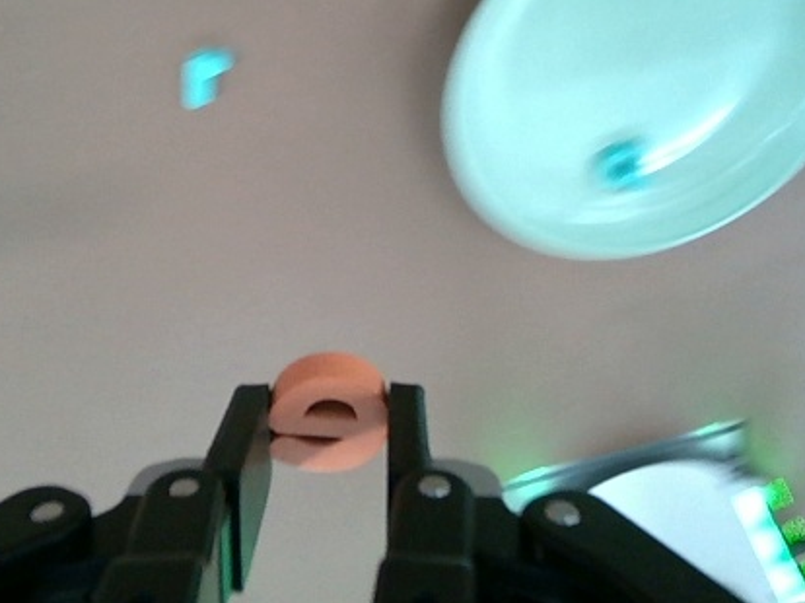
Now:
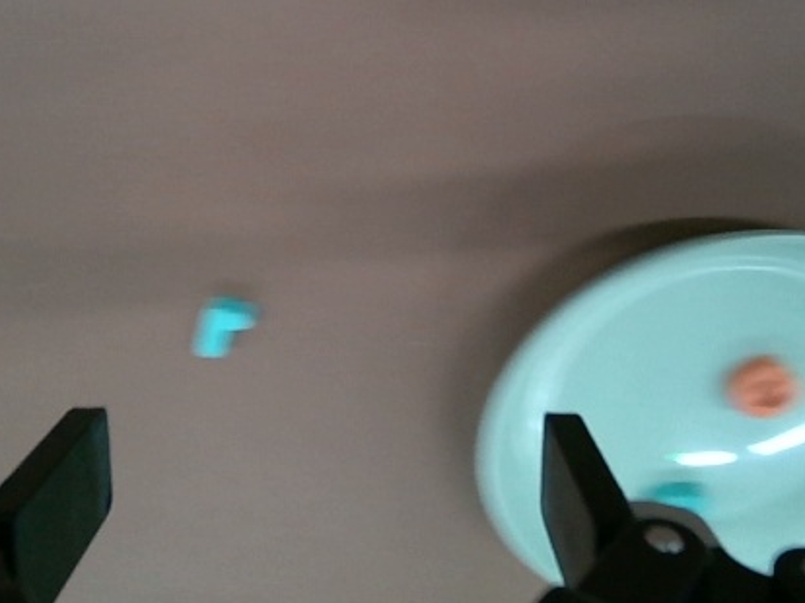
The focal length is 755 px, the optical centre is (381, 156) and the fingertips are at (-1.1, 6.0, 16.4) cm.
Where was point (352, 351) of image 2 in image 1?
[323, 74]
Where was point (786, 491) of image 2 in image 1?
[722, 120]
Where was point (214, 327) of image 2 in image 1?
[198, 77]
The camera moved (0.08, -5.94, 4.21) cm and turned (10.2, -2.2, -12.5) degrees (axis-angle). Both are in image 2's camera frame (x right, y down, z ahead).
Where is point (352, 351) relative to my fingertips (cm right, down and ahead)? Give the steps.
In image 1: (323, 74)
Lens distortion: small
With the camera's turn undone = (323, 74) rotated by (-10.2, 2.2, 12.5) degrees = (357, 200)
Parallax in y = 200 - 351 = -151 px
Pixels from centre = 200 - 156 = 44 px
Depth = (focal length × move down - pixels from centre × move ahead) / parallax = (755 × (-5.94) - 44 × 4.21) / (-151) = (-4484.7 - 185.24) / (-151) = -4669.94 / (-151) = 30.9 cm
Right of the camera = (x - centre x) × depth / focal length = (352 - 381) × 30.9 / 755 = -1.2 cm
Down from the camera = (y - centre y) × depth / focal length = (351 - 156) × 30.9 / 755 = 8.0 cm
Offset = (right, down, depth) - fingertips = (-1.2, 8.0, 30.9) - (-1.1, 6.0, 16.4) = (-0.1, 2.0, 14.5) cm
Between the fingers? no
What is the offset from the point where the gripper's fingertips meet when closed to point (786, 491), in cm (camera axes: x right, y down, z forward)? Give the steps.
In image 1: (722, 120)
Lens distortion: small
With the camera's turn undone = (722, 120) rotated by (-10.2, 2.2, 12.5) degrees = (748, 336)
Parallax in y = 336 - 491 = -155 px
Pixels from centre = 336 - 156 = 180 px
Depth = (focal length × move down - pixels from centre × move ahead) / parallax = (755 × (-5.94) - 180 × 4.21) / (-155) = (-4484.7 - 757.8) / (-155) = -5242.5 / (-155) = 33.8 cm
Right of the camera ≈ 18.3 cm
Down from the camera ≈ 15.2 cm
Offset = (right, down, depth) - fingertips = (18.3, 15.2, 33.8) - (-1.1, 6.0, 16.4) = (19.4, 9.2, 17.4) cm
Between the fingers? no
